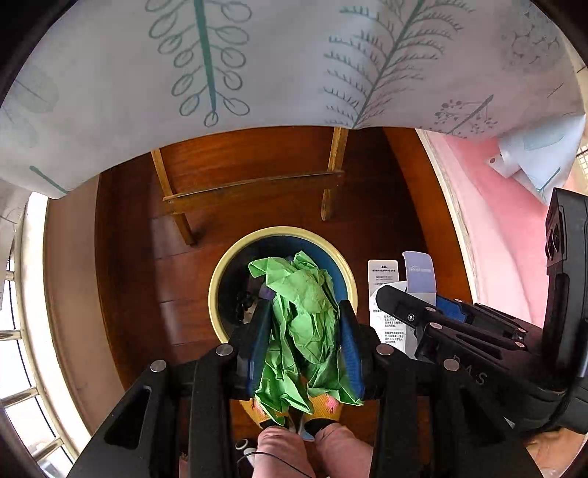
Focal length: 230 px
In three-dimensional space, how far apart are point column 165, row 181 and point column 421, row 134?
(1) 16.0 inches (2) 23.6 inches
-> 2
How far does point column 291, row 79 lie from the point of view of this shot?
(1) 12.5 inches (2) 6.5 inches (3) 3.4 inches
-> 3
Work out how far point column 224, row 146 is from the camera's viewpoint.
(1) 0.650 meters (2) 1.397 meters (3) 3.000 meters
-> 1
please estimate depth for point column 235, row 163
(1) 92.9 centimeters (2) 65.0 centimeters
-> 2
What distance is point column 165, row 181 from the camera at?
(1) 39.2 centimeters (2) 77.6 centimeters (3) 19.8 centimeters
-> 1
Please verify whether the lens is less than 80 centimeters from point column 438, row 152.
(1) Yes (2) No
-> 1
